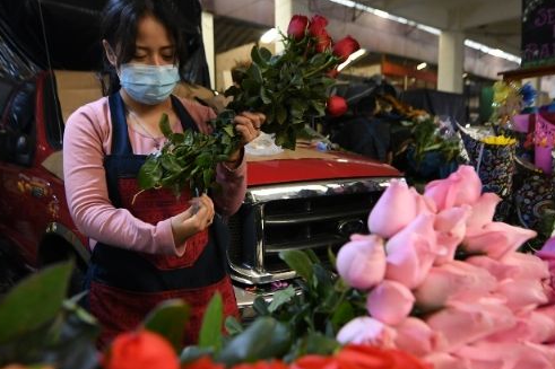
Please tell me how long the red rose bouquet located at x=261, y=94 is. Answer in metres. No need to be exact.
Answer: I'd guess 0.65 m.
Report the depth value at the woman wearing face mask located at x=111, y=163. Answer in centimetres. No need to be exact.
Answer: About 156 cm from the camera.
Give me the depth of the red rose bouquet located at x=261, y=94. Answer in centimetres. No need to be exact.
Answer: About 147 cm.
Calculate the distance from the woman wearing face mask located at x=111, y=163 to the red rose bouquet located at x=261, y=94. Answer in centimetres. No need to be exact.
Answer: It comes to 44 cm.
